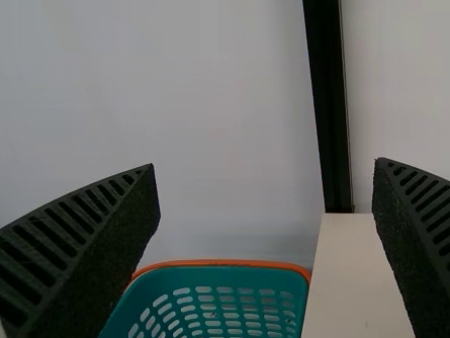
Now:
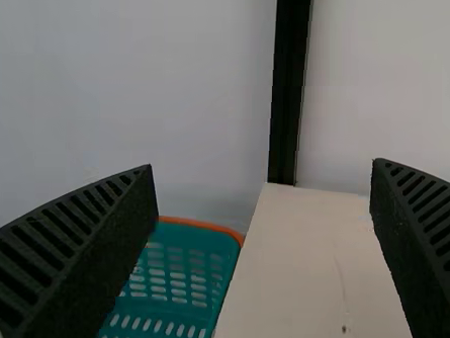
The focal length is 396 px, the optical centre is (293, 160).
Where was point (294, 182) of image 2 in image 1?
[352, 209]
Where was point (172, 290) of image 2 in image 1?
[248, 331]
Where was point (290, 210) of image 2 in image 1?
[353, 239]
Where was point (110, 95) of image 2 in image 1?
[165, 151]
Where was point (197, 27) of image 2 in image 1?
[235, 74]
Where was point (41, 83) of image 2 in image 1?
[104, 149]
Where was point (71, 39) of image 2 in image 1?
[124, 106]
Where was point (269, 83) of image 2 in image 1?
[312, 115]
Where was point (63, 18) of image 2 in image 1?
[114, 88]
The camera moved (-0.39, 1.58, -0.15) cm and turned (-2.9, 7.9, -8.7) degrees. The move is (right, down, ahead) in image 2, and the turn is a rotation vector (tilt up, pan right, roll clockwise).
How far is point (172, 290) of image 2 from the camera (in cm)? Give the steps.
In image 1: (248, 331)
Lens distortion: small
Corrected for the turn = (248, 331) rotated by (2.9, -7.9, 8.7) degrees = (169, 299)
Shift in y = 299 − 290 = 9 px, too small to triangulate
Depth by eye ≈ 66.5 cm
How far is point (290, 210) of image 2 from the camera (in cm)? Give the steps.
In image 1: (353, 239)
Lens distortion: small
Corrected for the turn = (353, 239) rotated by (2.9, -7.9, 8.7) degrees = (287, 222)
Shift in y = 222 − 210 = 12 px
Pixels from centre = 222 − 160 = 62 px
Depth = (focal length × move down − pixels from centre × move ahead) ÷ shift = (396 × 1.58 − 62 × (-0.15)) ÷ 12 = (625.68 − (-9.3)) ÷ 12 = 634.98 ÷ 12 = 52.9 cm
